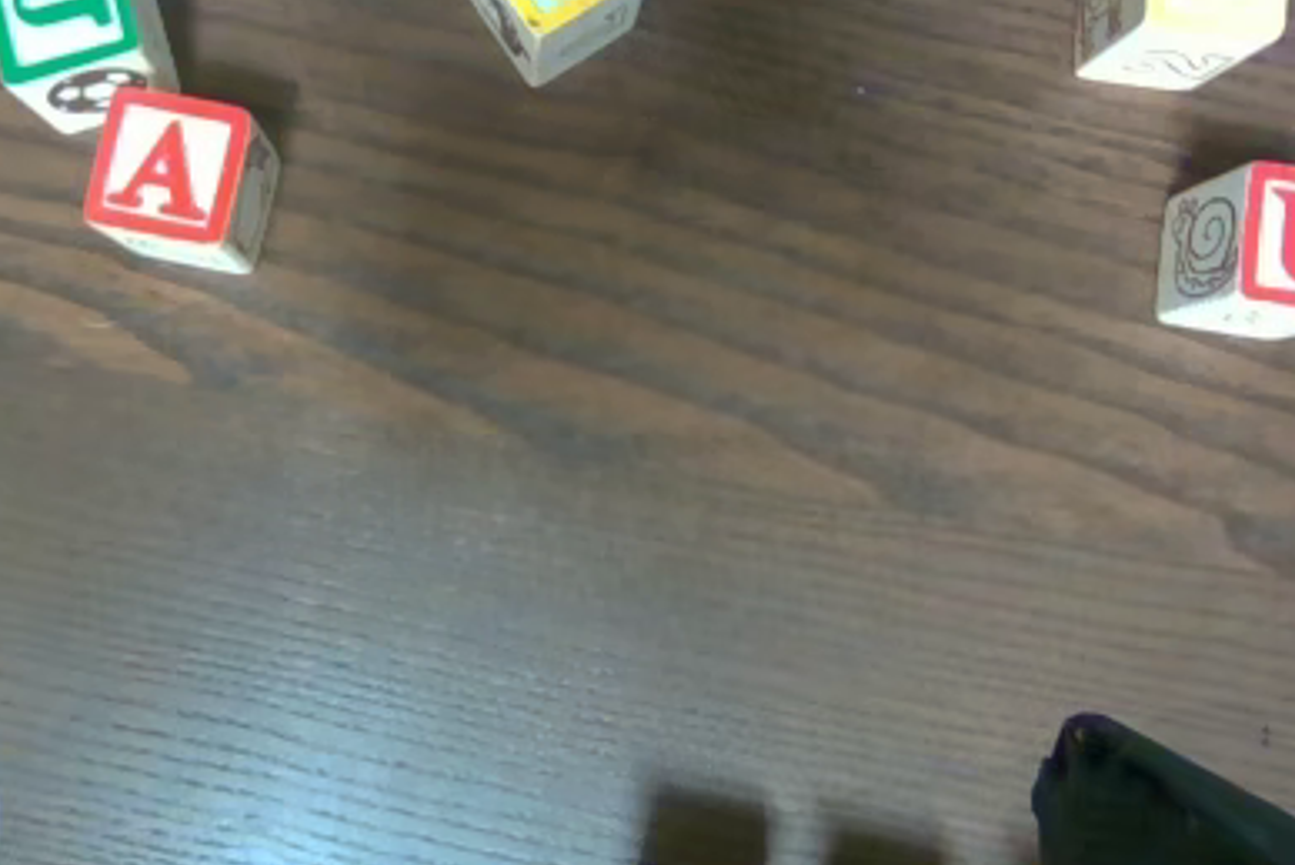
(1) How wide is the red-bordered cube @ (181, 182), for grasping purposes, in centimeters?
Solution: 3.6 centimeters
